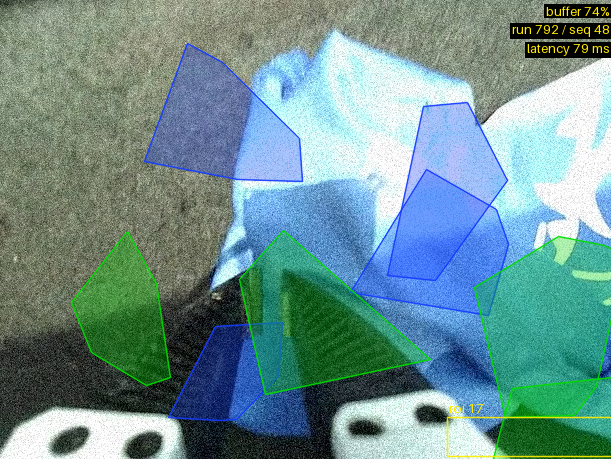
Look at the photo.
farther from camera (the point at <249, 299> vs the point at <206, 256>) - the point at <206, 256>
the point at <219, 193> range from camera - 0.164 m
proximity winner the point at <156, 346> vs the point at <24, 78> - the point at <156, 346>
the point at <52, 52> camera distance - 0.148 m
